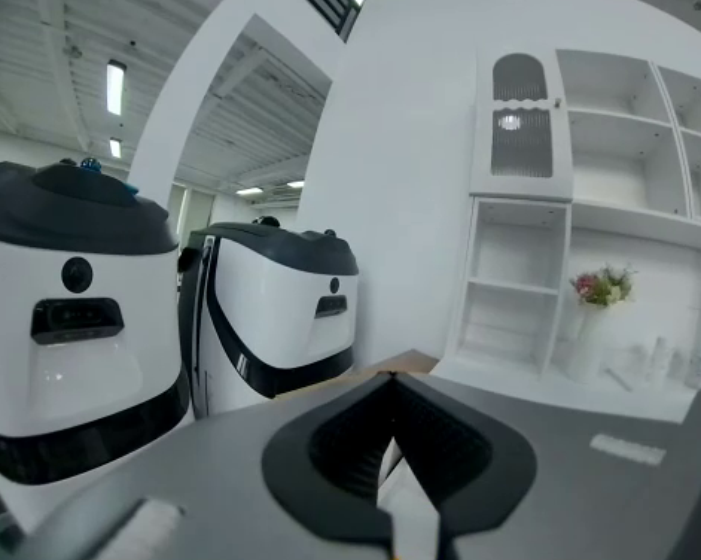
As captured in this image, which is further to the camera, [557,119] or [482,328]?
[482,328]

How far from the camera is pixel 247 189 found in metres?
4.665

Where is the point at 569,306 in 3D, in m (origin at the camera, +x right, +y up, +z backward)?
(0.732, -0.100, -0.544)

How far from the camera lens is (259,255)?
597 millimetres

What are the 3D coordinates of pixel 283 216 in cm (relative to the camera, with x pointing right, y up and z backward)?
(-153.2, 140.8, -494.8)

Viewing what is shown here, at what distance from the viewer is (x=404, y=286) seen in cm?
94.8

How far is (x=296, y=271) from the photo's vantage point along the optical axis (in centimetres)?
62.1

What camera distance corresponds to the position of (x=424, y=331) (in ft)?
2.882

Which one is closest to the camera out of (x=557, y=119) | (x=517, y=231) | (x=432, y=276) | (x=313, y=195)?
(x=557, y=119)

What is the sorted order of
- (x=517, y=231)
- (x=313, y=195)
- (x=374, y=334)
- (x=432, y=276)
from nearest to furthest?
(x=517, y=231), (x=432, y=276), (x=374, y=334), (x=313, y=195)

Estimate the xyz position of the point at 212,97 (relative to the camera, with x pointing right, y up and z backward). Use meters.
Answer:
(-1.416, 1.715, -1.670)

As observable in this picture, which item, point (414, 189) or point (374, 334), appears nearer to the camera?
point (414, 189)

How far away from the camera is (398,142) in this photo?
983 mm

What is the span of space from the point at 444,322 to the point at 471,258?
1.146ft

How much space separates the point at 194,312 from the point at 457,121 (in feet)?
4.200

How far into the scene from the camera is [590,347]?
39.5cm

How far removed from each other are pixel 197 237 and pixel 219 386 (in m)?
0.509

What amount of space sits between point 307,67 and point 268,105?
3.503ft

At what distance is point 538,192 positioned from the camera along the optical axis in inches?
17.47

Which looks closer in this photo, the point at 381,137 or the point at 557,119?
the point at 557,119

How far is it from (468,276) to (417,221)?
42.5 centimetres

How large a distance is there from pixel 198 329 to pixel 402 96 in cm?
140.3

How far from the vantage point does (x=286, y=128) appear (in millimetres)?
2497
